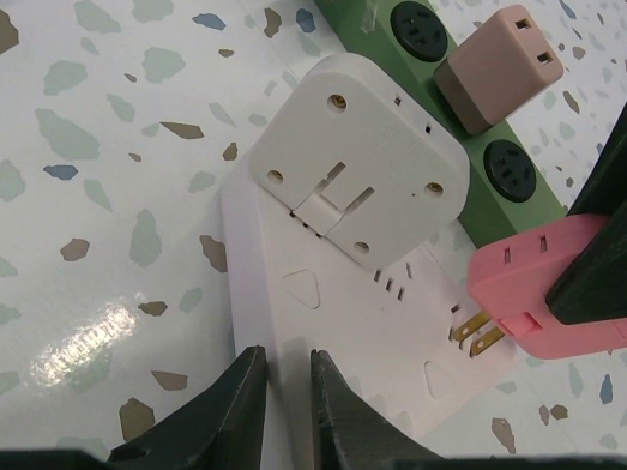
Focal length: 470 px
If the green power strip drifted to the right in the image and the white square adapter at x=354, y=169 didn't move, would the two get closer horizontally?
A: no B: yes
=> A
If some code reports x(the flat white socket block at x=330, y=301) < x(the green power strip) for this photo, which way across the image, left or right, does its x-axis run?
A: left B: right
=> B
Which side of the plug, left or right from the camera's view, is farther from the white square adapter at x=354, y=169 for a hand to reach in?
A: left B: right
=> B
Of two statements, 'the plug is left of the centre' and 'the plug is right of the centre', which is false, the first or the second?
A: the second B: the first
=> B
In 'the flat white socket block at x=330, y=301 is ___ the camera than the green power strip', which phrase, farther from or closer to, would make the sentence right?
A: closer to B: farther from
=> A
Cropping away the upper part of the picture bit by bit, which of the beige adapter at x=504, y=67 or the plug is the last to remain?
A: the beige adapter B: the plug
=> B
